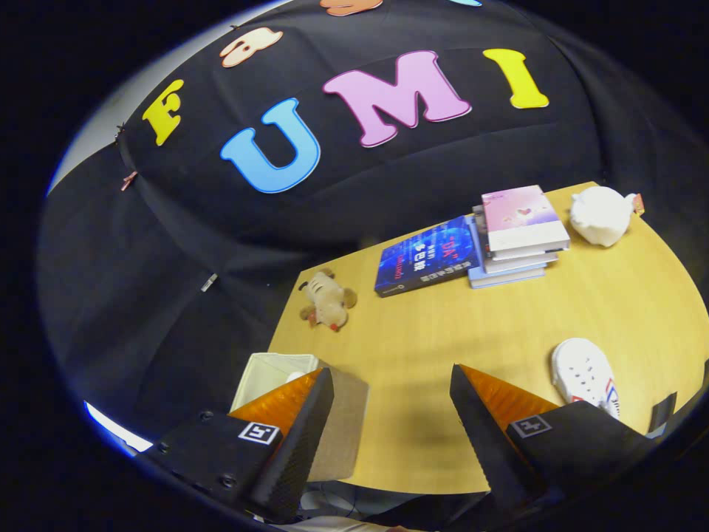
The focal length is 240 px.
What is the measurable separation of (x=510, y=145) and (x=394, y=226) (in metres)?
0.510

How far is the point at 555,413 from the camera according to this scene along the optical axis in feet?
0.170

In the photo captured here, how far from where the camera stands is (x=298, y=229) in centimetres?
89.7

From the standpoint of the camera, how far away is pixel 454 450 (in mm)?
242

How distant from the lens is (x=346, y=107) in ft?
1.810

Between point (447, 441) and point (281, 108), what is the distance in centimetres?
99.1

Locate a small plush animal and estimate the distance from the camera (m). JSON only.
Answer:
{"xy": [327, 299], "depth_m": 0.634}

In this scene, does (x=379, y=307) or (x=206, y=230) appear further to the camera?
(x=206, y=230)

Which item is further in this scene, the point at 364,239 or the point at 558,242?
the point at 364,239

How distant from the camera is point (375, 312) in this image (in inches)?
22.91

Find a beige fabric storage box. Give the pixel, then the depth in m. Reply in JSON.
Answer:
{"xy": [337, 425], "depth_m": 0.313}

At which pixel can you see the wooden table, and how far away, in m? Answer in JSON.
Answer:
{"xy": [444, 333], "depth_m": 0.429}

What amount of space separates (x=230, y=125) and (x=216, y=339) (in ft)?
3.124

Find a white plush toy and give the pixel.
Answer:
(600, 213)

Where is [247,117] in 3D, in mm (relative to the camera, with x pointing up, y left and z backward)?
(555, 378, -589)

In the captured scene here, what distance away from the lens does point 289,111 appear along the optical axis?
1.882 feet

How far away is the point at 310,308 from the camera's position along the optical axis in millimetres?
632

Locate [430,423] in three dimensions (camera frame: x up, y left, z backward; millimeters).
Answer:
(-298, -114, -303)

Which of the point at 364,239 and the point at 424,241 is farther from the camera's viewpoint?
the point at 364,239

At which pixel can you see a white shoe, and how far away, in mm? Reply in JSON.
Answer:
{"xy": [583, 373], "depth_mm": 186}

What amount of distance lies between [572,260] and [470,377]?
0.464 metres

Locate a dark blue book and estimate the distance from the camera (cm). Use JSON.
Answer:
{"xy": [427, 256], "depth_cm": 54.7}

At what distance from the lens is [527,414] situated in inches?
2.51
